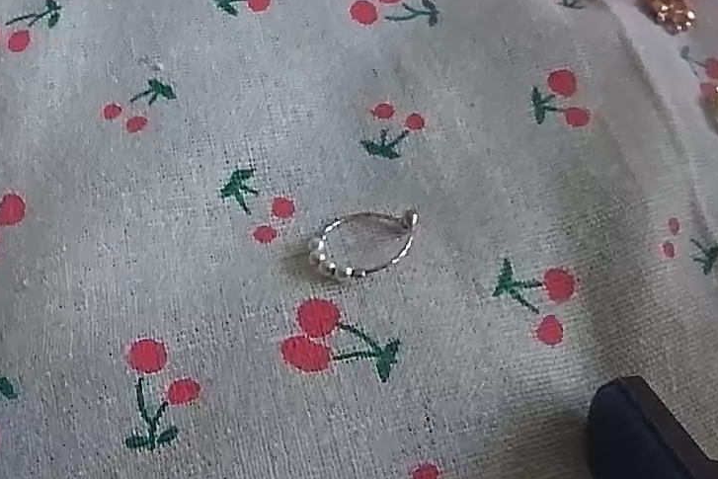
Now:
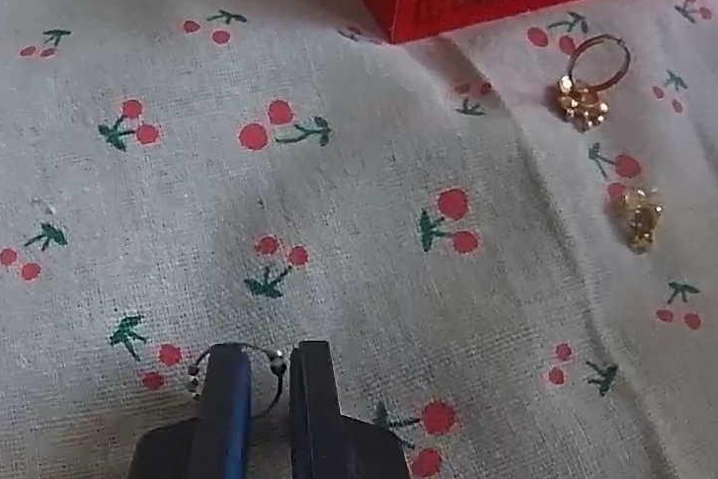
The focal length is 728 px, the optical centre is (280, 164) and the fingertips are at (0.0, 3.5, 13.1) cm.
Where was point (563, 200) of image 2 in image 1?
[664, 88]
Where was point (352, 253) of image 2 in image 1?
[468, 122]
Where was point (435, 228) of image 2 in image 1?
[546, 104]
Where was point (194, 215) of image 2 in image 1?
[308, 78]
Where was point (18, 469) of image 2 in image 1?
[116, 324]
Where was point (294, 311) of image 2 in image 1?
[413, 172]
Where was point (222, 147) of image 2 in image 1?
[334, 19]
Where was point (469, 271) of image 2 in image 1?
[583, 144]
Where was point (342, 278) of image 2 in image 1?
[461, 143]
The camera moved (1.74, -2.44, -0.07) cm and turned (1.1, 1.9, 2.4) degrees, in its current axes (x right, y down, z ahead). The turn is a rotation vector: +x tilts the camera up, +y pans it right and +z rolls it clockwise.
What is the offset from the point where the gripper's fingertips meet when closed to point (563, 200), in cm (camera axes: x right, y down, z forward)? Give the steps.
Match in image 1: (664, 88)
Lens distortion: too large to triangulate
Depth ≈ 14.6 cm
Right of the camera ≈ 6.0 cm
Down from the camera ≈ 0.8 cm
From the fingertips = (right, down, depth) - fingertips = (6.0, 0.8, 14.6) - (0.0, 3.5, 13.1) = (6.0, -2.7, 1.5) cm
Between the fingers? no
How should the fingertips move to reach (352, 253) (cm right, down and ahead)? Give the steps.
Match in image 1: (468, 122)
Lens distortion: small
Without the rotation = (468, 122) rotated by (-1.1, -1.9, -2.4) degrees = (441, 129)
Disparity in y = 129 - 253 = -124 px
Pixels from centre = 129 - 164 = -35 px
Depth = (focal length × move down - pixels from centre × move ahead) / disparity = (728 × (-2.44) - (-35) × (-0.07)) / (-124) = (-1776.32 - 2.45) / (-124) = -1778.77 / (-124) = 14.3 cm
Right of the camera = (x - centre x) × depth / focal length = (352 - 280) × 14.3 / 728 = 1.4 cm
Down from the camera = (y - centre y) × depth / focal length = (253 - 164) × 14.3 / 728 = 1.7 cm
From the fingertips = (right, down, depth) - fingertips = (1.4, 1.7, 14.3) - (0.0, 3.5, 13.1) = (1.4, -1.8, 1.2) cm
Between the fingers? no
